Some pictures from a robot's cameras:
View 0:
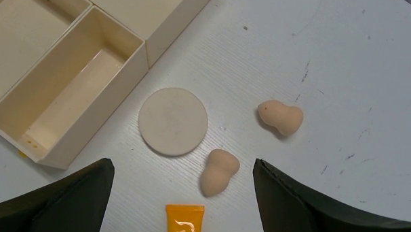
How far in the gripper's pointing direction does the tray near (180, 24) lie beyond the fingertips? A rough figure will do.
10 in
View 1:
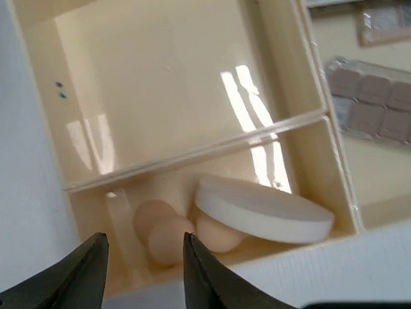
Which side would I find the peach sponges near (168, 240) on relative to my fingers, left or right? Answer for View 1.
right
